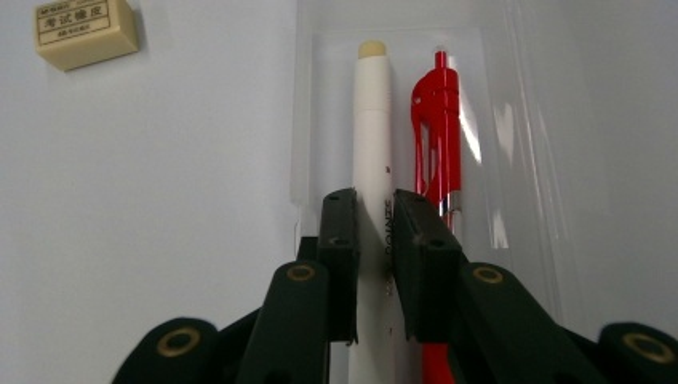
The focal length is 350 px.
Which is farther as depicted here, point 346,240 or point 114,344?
point 114,344

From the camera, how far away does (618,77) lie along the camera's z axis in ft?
0.411

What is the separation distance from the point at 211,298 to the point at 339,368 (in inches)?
2.01

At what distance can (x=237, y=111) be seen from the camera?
0.432 feet

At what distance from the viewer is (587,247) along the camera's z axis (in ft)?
0.365

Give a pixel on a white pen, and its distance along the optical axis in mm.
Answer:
(371, 120), 97 mm

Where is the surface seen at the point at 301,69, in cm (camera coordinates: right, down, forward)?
(-1.4, -4.7, 13.4)

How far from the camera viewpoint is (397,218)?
3.39 inches

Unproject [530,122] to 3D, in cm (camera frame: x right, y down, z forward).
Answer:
(6.8, -2.5, 12.3)

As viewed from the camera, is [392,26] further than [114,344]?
Yes

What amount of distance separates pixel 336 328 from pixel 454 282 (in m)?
0.026

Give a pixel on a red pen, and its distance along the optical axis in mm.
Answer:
[438,120], 114 mm

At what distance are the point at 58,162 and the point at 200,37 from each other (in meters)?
0.073

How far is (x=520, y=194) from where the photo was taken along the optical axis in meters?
0.117

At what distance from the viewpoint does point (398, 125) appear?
4.96 inches

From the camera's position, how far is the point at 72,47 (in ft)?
0.430

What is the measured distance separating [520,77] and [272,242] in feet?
0.354

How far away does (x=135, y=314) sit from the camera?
0.115 meters
